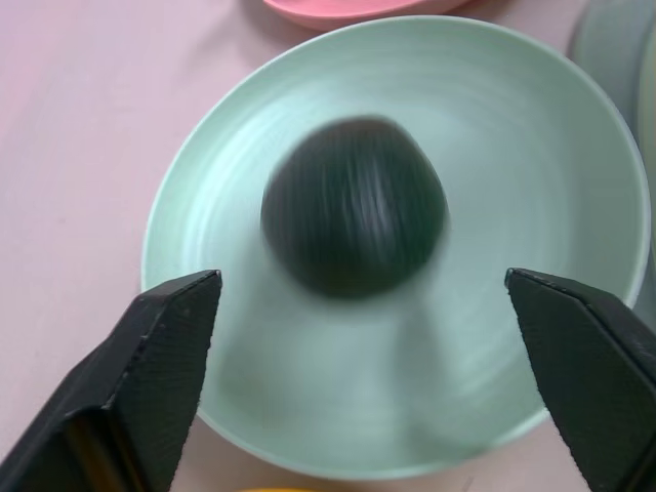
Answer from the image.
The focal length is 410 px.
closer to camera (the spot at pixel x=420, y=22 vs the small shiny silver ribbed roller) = no small shiny silver ribbed roller visible
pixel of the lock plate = no lock plate in view
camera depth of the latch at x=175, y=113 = not found
the mint green plate at x=534, y=153 depth from viewpoint = 152 millimetres
